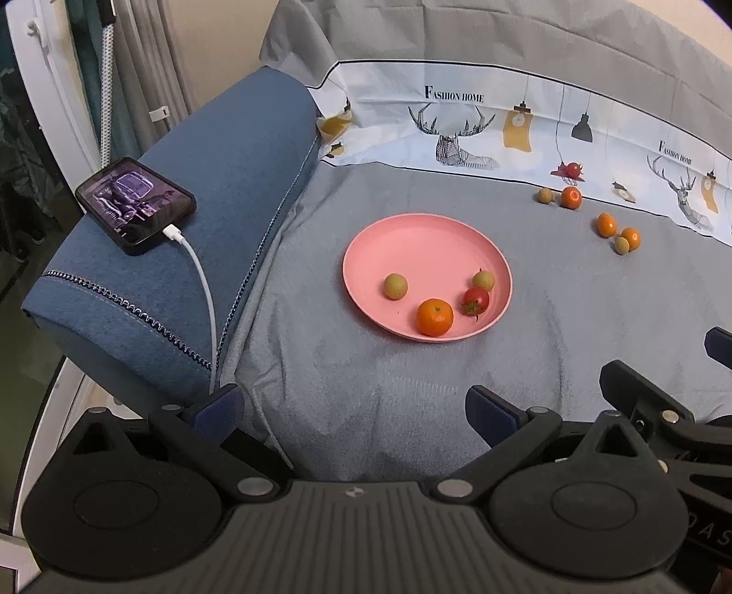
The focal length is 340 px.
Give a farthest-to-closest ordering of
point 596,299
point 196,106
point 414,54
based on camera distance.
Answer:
point 196,106 > point 414,54 > point 596,299

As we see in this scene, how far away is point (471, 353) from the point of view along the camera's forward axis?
1.123 ft

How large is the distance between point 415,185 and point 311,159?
0.643ft

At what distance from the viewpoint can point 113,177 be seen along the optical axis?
274 mm

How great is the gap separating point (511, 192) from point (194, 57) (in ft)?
3.172

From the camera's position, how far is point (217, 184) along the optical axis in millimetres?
323

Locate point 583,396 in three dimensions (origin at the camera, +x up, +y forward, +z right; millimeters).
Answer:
(-98, 298, 241)

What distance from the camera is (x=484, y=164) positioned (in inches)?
22.75

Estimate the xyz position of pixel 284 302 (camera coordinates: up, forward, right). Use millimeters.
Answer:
(3, 380, -83)

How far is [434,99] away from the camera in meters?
0.606

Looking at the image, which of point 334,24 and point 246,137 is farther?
point 334,24

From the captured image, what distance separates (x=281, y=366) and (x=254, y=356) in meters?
0.032

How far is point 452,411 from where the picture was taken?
0.306 m

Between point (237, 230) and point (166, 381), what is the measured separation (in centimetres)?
18.0

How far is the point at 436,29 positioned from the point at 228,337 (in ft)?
2.182

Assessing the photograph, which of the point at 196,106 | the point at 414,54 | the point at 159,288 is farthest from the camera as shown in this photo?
the point at 196,106

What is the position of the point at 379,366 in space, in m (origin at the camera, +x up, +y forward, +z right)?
(-0.061, 0.335, 0.020)

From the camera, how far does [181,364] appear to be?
0.248 metres

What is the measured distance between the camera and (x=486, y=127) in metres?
0.615

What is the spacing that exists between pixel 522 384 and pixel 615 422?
0.866ft

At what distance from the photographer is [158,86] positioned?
2.202 feet

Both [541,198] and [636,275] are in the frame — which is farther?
[541,198]

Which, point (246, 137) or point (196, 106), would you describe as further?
point (196, 106)
